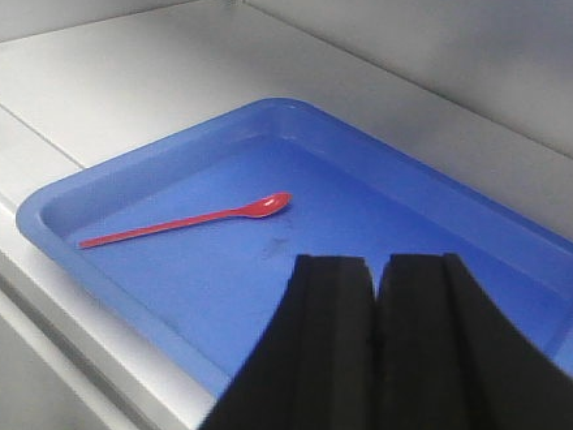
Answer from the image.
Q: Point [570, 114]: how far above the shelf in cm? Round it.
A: about 4 centimeters
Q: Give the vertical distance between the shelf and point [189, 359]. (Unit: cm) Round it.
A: about 4 centimeters
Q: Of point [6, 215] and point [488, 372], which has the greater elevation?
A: point [488, 372]
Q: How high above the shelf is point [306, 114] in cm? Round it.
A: about 3 centimeters
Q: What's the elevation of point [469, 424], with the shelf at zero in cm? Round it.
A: about 24 centimeters
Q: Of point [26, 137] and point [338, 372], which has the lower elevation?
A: point [26, 137]
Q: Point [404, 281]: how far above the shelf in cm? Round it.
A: about 23 centimeters
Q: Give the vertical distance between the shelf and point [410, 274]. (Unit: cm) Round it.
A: about 23 centimeters
